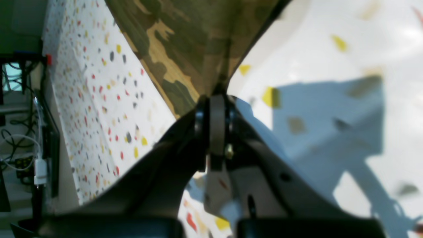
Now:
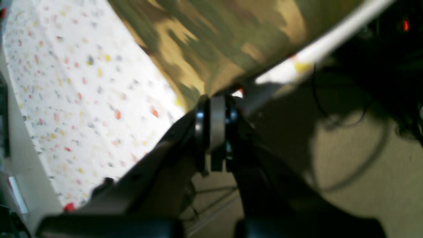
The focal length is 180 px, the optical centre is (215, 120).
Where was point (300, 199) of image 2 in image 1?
on the gripper
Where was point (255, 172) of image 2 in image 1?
on the gripper
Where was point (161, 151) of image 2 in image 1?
on the gripper
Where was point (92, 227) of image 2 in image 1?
on the gripper
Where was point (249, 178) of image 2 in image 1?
on the gripper
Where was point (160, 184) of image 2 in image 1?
on the gripper
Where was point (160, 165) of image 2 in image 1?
on the gripper
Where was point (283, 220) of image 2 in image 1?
on the gripper
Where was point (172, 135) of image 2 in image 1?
on the gripper
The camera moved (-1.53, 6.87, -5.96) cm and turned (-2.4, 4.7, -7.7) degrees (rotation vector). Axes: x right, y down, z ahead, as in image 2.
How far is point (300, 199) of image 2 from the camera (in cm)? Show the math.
Match in image 1: it moves with the camera, so can't triangulate
Estimated depth ≈ 5.5 cm
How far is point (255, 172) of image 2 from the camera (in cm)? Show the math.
Match in image 1: it moves with the camera, so can't triangulate
Estimated depth ≈ 7.3 cm
